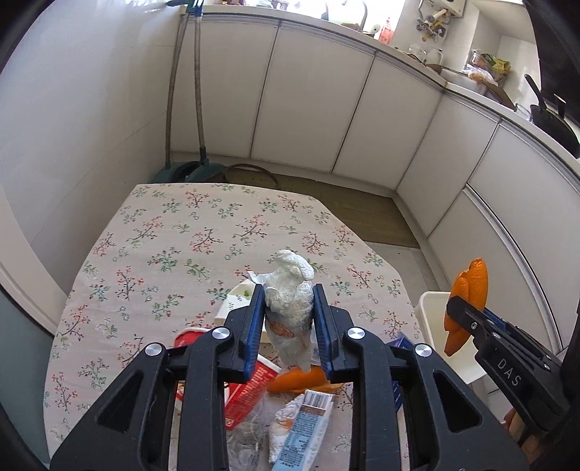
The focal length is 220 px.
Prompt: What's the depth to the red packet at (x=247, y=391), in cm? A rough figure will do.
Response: ~17 cm

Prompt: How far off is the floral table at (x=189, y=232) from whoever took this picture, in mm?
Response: ~371 mm

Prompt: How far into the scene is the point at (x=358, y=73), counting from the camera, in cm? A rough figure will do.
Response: ~72 cm

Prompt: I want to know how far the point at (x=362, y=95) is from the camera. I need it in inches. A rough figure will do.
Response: ~31 in

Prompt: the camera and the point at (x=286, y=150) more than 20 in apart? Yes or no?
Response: yes

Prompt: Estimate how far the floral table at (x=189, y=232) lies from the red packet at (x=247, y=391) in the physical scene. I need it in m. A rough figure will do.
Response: ~0.29 m

